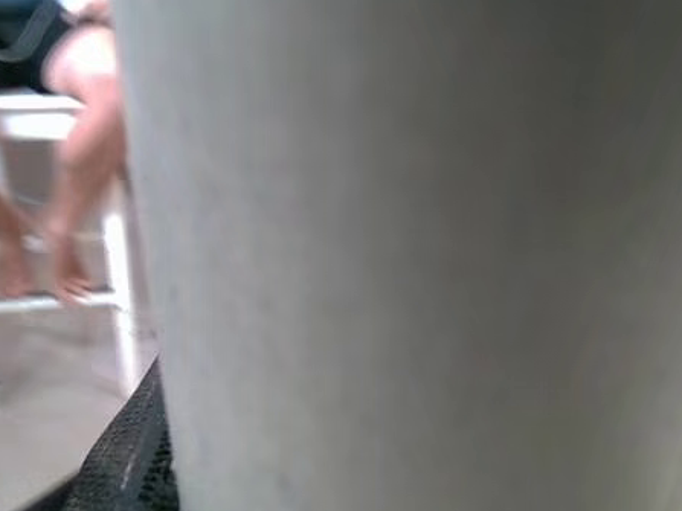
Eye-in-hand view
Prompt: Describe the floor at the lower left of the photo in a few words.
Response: A pale grey, smooth-looking floor.

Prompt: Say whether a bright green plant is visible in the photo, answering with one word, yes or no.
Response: No

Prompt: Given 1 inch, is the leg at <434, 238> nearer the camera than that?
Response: No.

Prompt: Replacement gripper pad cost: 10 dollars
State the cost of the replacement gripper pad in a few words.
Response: 10 dollars

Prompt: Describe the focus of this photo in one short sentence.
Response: The photo is blurry and out of focus.

